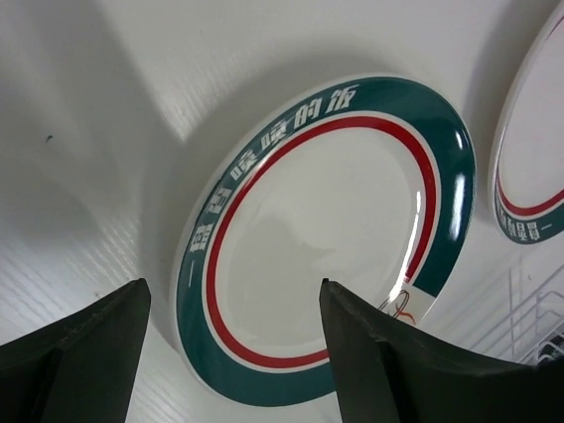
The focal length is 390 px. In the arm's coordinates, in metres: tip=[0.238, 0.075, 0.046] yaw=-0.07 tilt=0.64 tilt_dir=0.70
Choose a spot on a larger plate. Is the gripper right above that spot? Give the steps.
Larger plate: pixel (349, 189)
Going straight down, the gripper lands at: (202, 255)
Gap right in the image: about 0.092 m
Gap up in the image: about 0.013 m
Image right, in the arm's axes = (cos(yaw), sin(yaw)) = (cos(-0.07), sin(-0.07)) = (0.998, -0.070)
Image up, in the arm's axes = (-sin(yaw), cos(yaw)) = (0.070, 0.998)
Move = gap right * image right + gap up * image up = 0.092 * (0.998, -0.070) + 0.013 * (0.070, 0.998) = (0.093, 0.007) m
New position = tip + move = (0.238, 0.075) + (0.093, 0.007) = (0.331, 0.082) m
Distance to move = sqrt(0.093^2 + 0.007^2) = 0.093 m
Lined up (within 0.02 m)? 0.093 >= 0.02, so no
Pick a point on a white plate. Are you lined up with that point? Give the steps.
White plate: pixel (527, 161)
Going straight down, the gripper lands at: (202, 255)
Gap right in the image: about 0.260 m
Gap up in the image: about 0.010 m
Image right, in the arm's axes = (cos(yaw), sin(yaw)) = (cos(-0.07), sin(-0.07)) = (0.998, -0.070)
Image up, in the arm's axes = (-sin(yaw), cos(yaw)) = (0.070, 0.998)
Move = gap right * image right + gap up * image up = 0.260 * (0.998, -0.070) + 0.010 * (0.070, 0.998) = (0.260, -0.008) m
New position = tip + move = (0.238, 0.075) + (0.260, -0.008) = (0.498, 0.067) m
Distance to move = sqrt(0.260^2 + (-0.008)^2) = 0.260 m
Lined up (within 0.02 m)? 0.260 >= 0.02, so no
